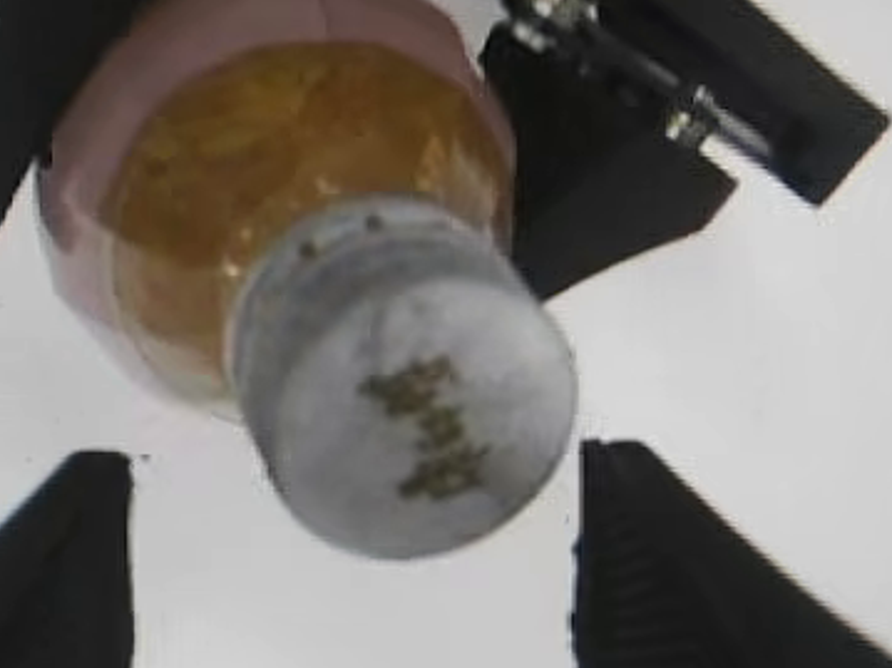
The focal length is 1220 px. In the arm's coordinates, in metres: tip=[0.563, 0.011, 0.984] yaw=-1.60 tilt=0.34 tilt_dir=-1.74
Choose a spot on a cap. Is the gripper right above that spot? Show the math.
Cap: pixel (408, 393)
Spot straight below the gripper: (65, 23)
Offset right in the image: about -0.001 m
Offset up in the image: about 0.026 m, after correcting for the viewing angle (in raw pixels, the point is below the landing spot)
Image right, in the arm's axes = (cos(yaw), sin(yaw)) = (cos(-1.60), sin(-1.60)) = (-0.029, -1.000)
Image up, in the arm's axes = (-sin(yaw), cos(yaw)) = (1.000, -0.029)
Move = offset right * image right + offset up * image up = -0.001 * (-0.029, -1.000) + 0.026 * (1.000, -0.029) = (0.026, 0.000) m
Target = tip + move = (0.563, 0.011) + (0.026, 0.000) = (0.589, 0.011) m
Distance to move = sqrt(0.026^2 + 0.000^2) = 0.026 m
Lined up (within 0.02 m)? 0.026 >= 0.02, so no
